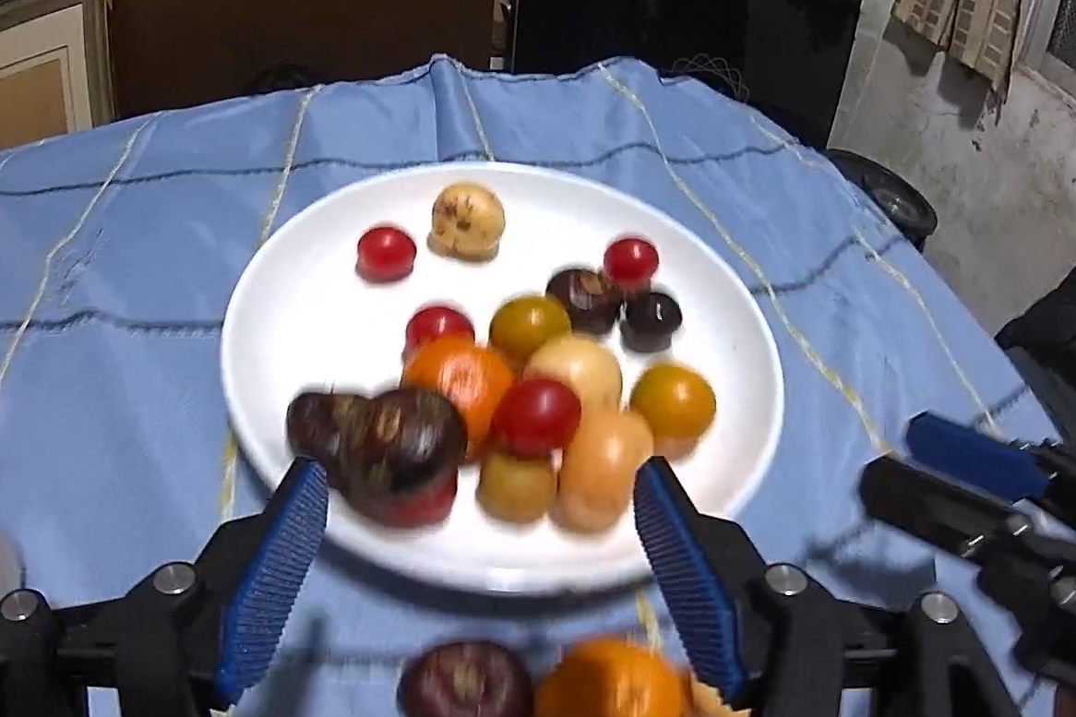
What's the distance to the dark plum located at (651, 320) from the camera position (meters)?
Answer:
About 0.265 meters
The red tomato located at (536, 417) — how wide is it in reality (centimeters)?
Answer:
About 2.7 centimeters
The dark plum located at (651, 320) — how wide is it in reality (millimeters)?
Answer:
About 28 millimeters
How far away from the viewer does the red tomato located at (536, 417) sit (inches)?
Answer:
About 7.5 inches
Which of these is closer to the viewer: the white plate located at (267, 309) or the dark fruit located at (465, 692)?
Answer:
The dark fruit
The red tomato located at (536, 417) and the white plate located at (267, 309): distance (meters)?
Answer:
About 0.139 meters
